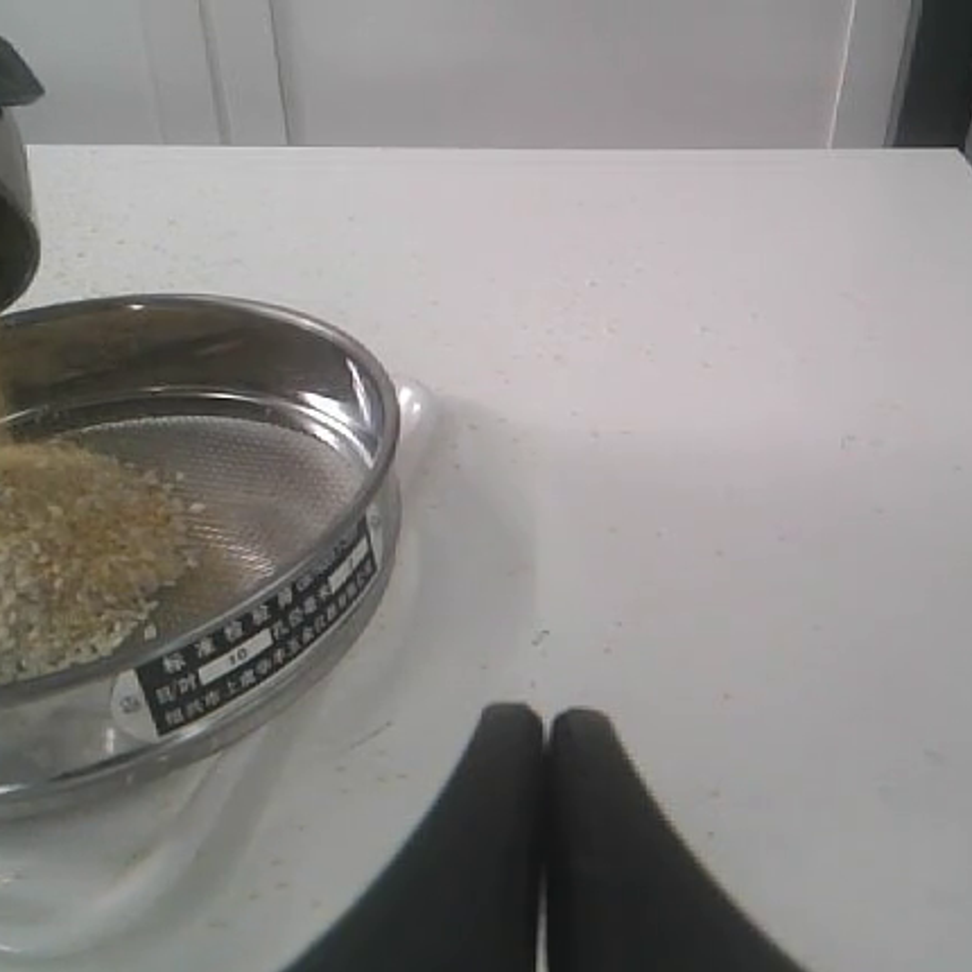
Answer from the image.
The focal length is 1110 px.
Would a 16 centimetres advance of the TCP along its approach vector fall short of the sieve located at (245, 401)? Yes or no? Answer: Yes.
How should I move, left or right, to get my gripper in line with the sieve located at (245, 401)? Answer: left
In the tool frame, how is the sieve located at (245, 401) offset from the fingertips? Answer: Left: 11.2 centimetres, down: 4.5 centimetres and forward: 31.8 centimetres.
